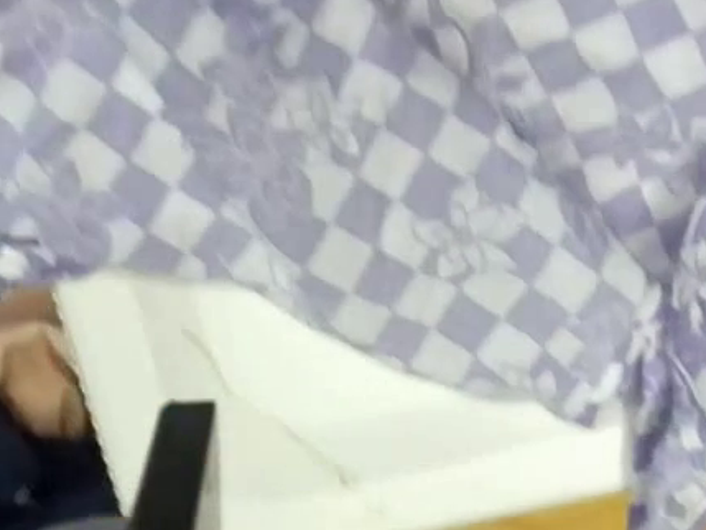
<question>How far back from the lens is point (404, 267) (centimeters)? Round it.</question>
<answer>That's 35 centimeters.</answer>
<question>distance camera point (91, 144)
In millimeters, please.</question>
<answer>Around 335 millimeters.</answer>
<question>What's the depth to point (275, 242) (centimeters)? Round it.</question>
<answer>35 centimeters, roughly.</answer>
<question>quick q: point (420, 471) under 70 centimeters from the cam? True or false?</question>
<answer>true</answer>
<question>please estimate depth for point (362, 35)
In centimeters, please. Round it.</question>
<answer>Depth: 33 centimeters.</answer>
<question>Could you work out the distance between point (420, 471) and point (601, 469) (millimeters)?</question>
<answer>Best guess: 61 millimeters.</answer>
